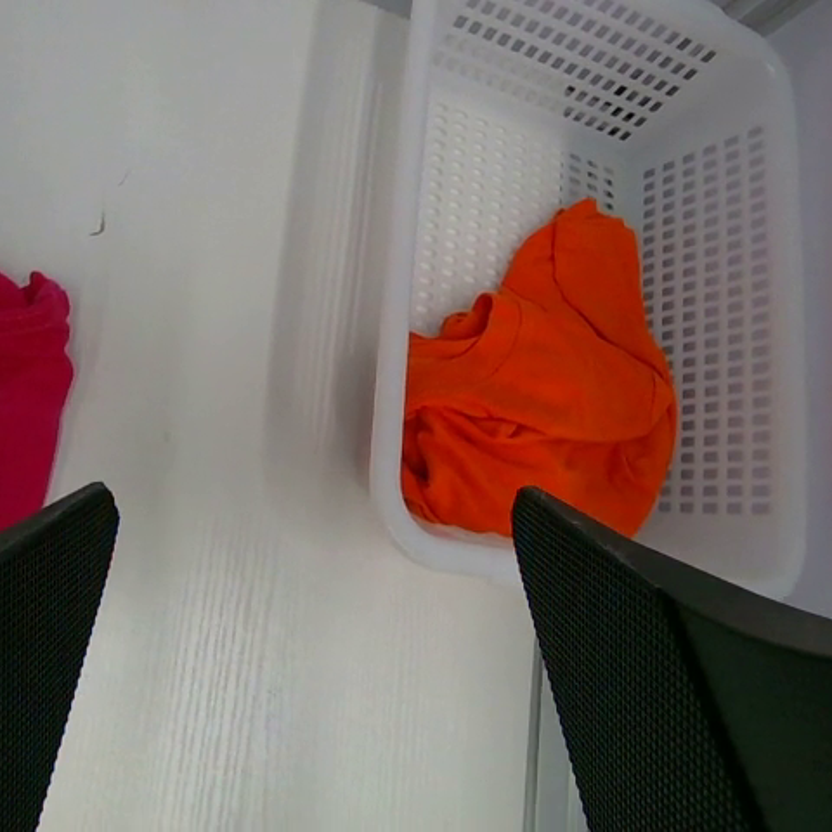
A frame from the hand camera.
Would a person facing the camera need to reach to their left to get the white plastic lattice basket at (649, 108)?
Options: no | yes
yes
Would turning the camera left swing it away from or toward the white plastic lattice basket at (649, 108)?
Options: away from | toward
away from
